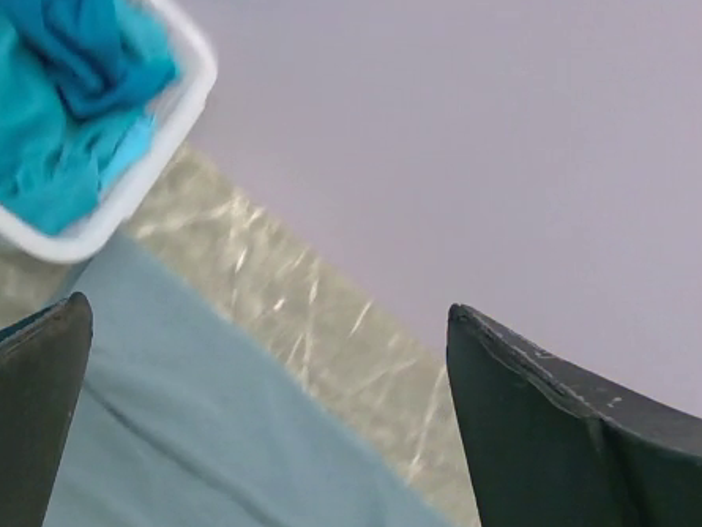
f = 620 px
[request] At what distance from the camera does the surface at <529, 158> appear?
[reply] 563 mm, roughly.
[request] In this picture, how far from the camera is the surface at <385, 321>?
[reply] I'd estimate 750 mm.
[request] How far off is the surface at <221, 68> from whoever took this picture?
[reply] Depth: 534 mm.
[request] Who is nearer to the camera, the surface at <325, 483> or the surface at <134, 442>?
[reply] The surface at <134, 442>.
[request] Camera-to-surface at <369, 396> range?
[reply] Depth: 678 mm.
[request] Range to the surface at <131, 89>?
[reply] The surface at <131, 89> sits about 416 mm away.
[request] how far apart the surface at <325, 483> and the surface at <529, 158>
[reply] Roughly 350 mm in a straight line.
